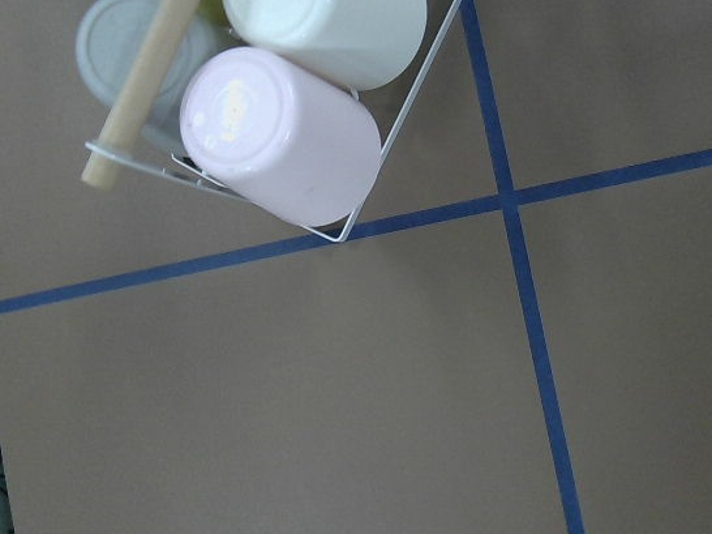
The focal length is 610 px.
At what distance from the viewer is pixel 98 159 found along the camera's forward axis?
0.247m

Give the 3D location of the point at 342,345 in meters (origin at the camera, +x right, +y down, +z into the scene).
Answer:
(-0.009, 0.052, 0.407)

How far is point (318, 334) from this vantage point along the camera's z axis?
1.346ft

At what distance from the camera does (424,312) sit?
1.296 ft

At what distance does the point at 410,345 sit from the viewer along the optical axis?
39.7 cm

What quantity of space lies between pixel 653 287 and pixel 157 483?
0.358 m

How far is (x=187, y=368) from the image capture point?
0.431 metres

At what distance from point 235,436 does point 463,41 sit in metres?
0.306

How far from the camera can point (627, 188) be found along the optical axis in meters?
0.368

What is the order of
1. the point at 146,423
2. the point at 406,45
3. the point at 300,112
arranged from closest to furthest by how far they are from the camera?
1. the point at 300,112
2. the point at 406,45
3. the point at 146,423

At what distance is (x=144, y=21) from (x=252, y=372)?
9.38 inches

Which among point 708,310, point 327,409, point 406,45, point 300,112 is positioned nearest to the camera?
point 300,112

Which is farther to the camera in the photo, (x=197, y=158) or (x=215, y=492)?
(x=215, y=492)

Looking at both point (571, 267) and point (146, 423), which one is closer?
point (571, 267)

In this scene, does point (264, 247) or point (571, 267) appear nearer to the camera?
point (571, 267)

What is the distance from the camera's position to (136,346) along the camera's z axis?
0.439 m

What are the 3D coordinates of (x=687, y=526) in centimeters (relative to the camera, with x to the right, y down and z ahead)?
(20.0, 15.7, 36.2)

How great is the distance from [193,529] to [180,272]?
179 millimetres

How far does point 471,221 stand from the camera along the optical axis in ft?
1.276

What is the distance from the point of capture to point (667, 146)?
363mm

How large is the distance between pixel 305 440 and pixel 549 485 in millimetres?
160

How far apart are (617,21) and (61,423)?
0.469 m

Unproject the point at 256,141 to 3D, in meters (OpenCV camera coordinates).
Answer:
(-0.040, -0.051, 0.247)
